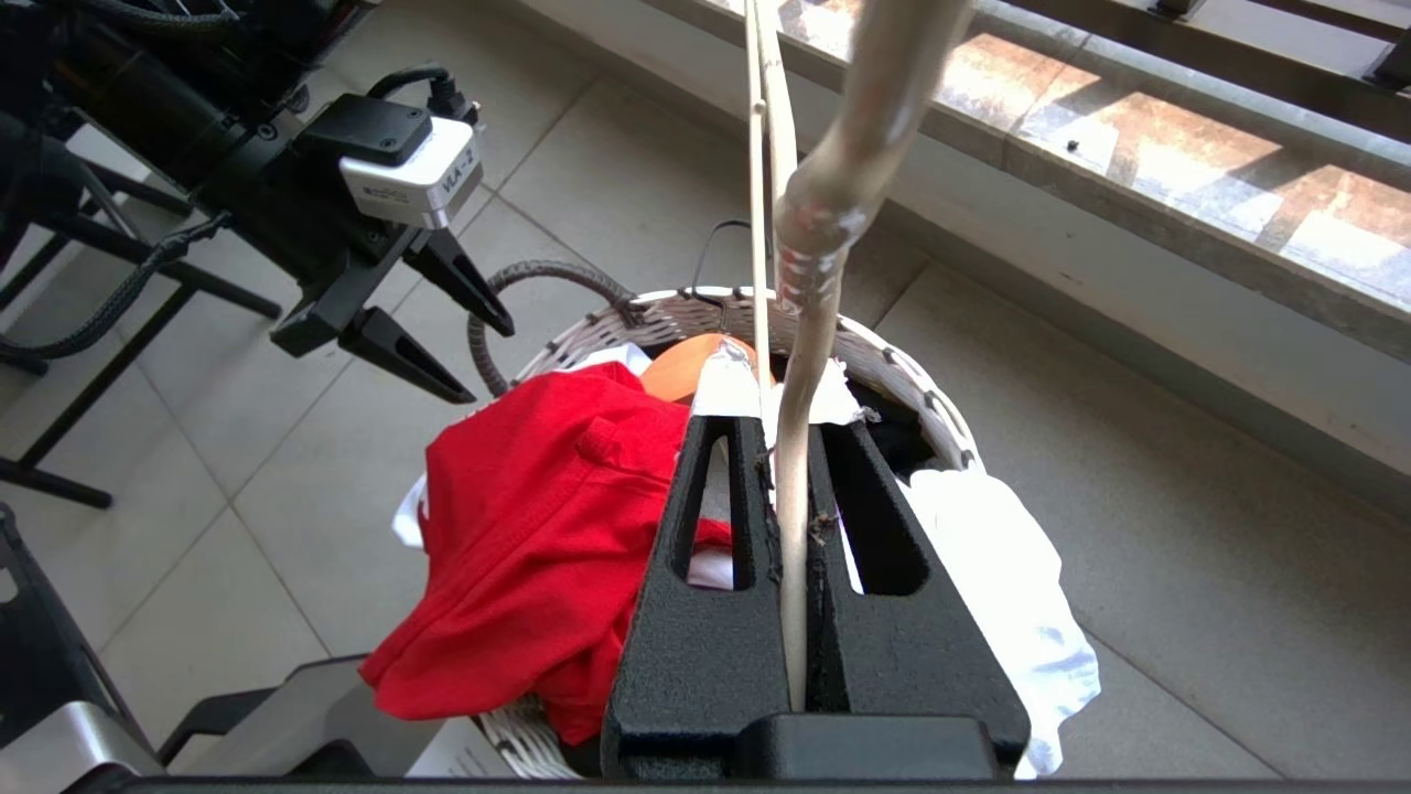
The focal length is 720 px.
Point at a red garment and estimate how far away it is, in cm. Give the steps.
Position in the image: (551, 470)
Edges: (476, 713), (574, 372)
Apparent span = √((574 − 476)² + (713 − 372)²) = 355 px
Actual span ≈ 19.5 cm
Depth = focal length × actual span / apparent span = 720 × 19.5 / 355 = 39.5 cm
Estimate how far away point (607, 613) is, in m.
0.373
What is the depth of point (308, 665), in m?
0.622
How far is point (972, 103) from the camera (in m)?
0.536
